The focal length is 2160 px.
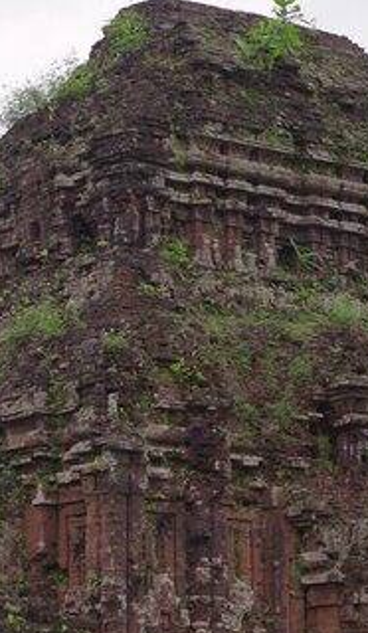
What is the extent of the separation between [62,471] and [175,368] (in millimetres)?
1603

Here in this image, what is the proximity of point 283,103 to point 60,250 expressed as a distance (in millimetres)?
3413

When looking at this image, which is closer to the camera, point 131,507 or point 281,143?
point 131,507

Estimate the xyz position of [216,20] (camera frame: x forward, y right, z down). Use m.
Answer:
(25.94, 0.39, -3.51)

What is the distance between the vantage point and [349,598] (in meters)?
22.6

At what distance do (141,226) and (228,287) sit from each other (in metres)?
1.23

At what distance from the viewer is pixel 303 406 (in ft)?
77.6

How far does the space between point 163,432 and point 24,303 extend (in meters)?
3.29

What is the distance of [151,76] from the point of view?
81.0 ft

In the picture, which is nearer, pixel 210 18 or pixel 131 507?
pixel 131 507

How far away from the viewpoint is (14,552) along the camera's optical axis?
22.4m

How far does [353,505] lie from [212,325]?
2489 mm

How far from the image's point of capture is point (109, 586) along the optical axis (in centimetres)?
2115

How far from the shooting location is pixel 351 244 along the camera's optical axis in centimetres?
2606

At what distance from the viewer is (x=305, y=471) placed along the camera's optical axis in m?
23.3

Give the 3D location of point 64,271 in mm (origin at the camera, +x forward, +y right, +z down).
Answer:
(24261, -1339, -496)

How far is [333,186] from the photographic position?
25.8 meters

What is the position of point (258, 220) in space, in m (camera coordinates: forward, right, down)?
(24.99, 0.86, -1.10)

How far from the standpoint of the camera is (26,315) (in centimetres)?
2411

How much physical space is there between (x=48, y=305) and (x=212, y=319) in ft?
6.10
